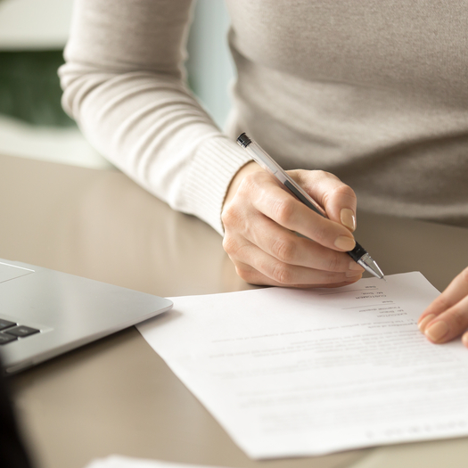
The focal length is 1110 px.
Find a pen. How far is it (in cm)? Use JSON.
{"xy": [302, 198], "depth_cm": 80.8}
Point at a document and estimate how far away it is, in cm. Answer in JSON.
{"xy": [344, 369], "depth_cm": 67.3}
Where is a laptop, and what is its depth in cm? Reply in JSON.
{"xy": [39, 307], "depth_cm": 71.6}
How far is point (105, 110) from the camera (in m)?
1.017
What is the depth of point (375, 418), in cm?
62.6
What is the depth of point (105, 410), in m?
0.630
